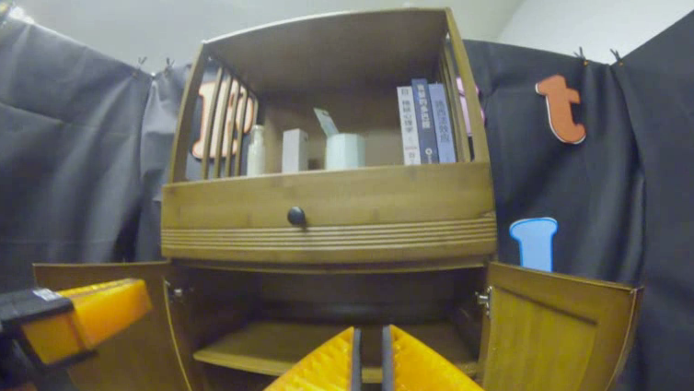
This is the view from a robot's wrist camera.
> The point at 187,130 or the point at 352,70, which one's closer?
the point at 187,130
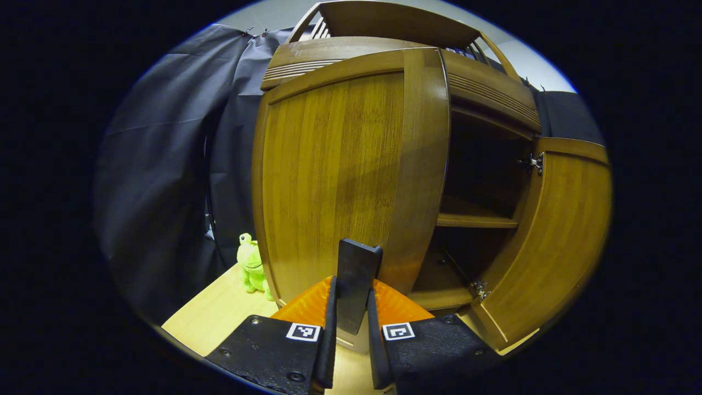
> The green frog toy at 250,261 or the point at 208,188, which one's closer?
the green frog toy at 250,261
